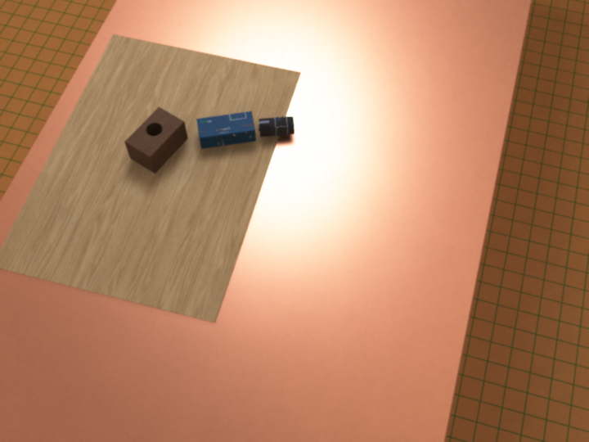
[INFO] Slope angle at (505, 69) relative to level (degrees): 0
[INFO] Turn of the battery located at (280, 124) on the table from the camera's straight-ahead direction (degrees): 85
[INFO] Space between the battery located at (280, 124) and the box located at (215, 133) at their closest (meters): 0.006
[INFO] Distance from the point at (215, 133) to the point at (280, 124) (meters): 0.093
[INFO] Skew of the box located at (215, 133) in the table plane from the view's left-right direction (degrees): 10
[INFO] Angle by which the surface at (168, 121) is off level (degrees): 0
